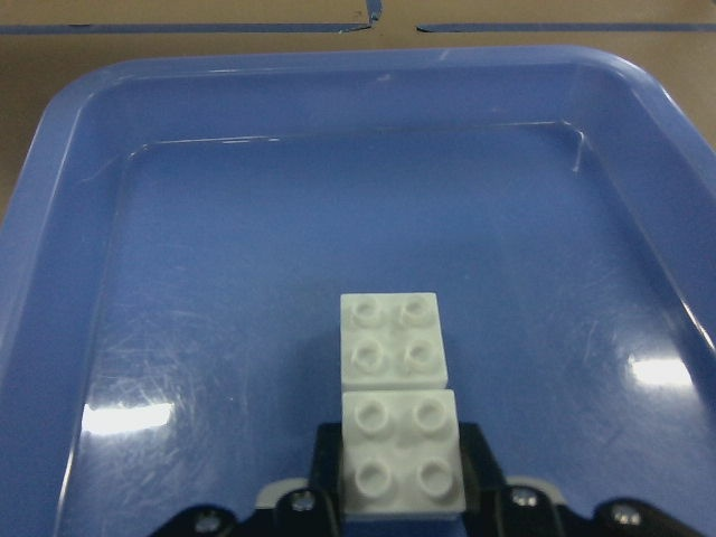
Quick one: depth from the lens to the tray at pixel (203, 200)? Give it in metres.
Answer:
Approximately 0.221 metres.
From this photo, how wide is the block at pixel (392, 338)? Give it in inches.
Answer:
Somewhere near 1.2 inches.
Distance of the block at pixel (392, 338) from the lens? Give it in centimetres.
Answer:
Close to 15.9 centimetres.
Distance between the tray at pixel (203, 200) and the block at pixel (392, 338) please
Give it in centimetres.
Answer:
The distance is about 11.1 centimetres.
